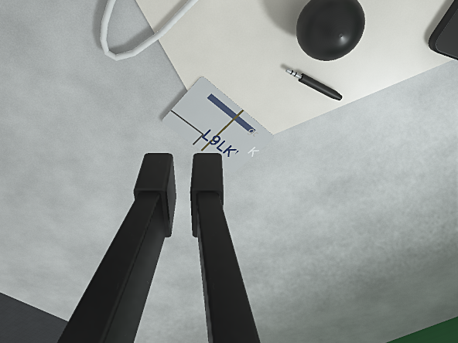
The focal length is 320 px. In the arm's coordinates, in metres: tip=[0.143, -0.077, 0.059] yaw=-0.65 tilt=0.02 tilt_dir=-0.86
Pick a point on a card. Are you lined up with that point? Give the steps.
Card: at (217, 125)
Spot straight below the gripper: (193, 52)
Offset right in the picture ≈ 0.019 m
Offset up in the picture ≈ -0.063 m
Picture right, in the arm's axes = (cos(yaw), sin(yaw)) = (cos(-0.65), sin(-0.65)) = (0.796, -0.605)
Picture up, in the arm's axes = (-sin(yaw), cos(yaw)) = (0.605, 0.796)
Move = offset right * picture right + offset up * picture up = 0.019 * (0.796, -0.605) + (-0.063) * (0.605, 0.796) = (-0.023, -0.062) m
Target = tip + move = (0.143, -0.077) + (-0.023, -0.062) = (0.120, -0.139) m
Distance to move = sqrt((-0.023)^2 + (-0.062)^2) = 0.066 m
Lined up (within 0.02 m)? 0.066 >= 0.02, so no
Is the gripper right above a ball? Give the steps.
Ball: at (330, 25)
Spot straight below the gripper: (193, 52)
Offset right in the picture ≈ 0.085 m
Offset up in the picture ≈ 0.027 m
Picture right, in the arm's axes = (cos(yaw), sin(yaw)) = (cos(-0.65), sin(-0.65)) = (0.796, -0.605)
Picture up, in the arm's axes = (-sin(yaw), cos(yaw)) = (0.605, 0.796)
Move = offset right * picture right + offset up * picture up = 0.085 * (0.796, -0.605) + 0.027 * (0.605, 0.796) = (0.084, -0.030) m
Target = tip + move = (0.143, -0.077) + (0.084, -0.030) = (0.227, -0.107) m
Distance to move = sqrt(0.084^2 + (-0.030)^2) = 0.089 m
Lined up (within 0.02 m)? 0.089 >= 0.02, so no
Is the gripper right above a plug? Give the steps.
Plug: at (316, 84)
Spot straight below the gripper: (193, 52)
Offset right in the picture ≈ 0.096 m
Offset up in the picture ≈ -0.025 m
Picture right, in the arm's axes = (cos(yaw), sin(yaw)) = (cos(-0.65), sin(-0.65)) = (0.796, -0.605)
Picture up, in the arm's axes = (-sin(yaw), cos(yaw)) = (0.605, 0.796)
Move = offset right * picture right + offset up * picture up = 0.096 * (0.796, -0.605) + (-0.025) * (0.605, 0.796) = (0.061, -0.078) m
Target = tip + move = (0.143, -0.077) + (0.061, -0.078) = (0.204, -0.155) m
Distance to move = sqrt(0.061^2 + (-0.078)^2) = 0.099 m
Lined up (within 0.02 m)? 0.099 >= 0.02, so no
